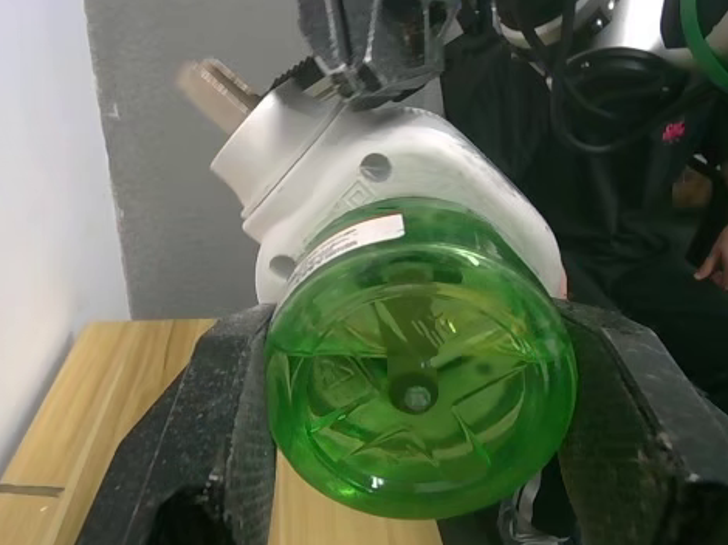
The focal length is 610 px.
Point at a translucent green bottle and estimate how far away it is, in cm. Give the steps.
Pixel: (422, 366)
Edges: (421, 198), (421, 517)
Apparent span = 517 − 198 = 319 px
Physical span ≈ 4.8 cm
Distance = focal length × physical span / apparent span = 610 × 4.8 / 319 = 9.2 cm
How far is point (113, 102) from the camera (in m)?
0.679
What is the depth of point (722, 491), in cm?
5.8
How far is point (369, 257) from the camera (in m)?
0.082
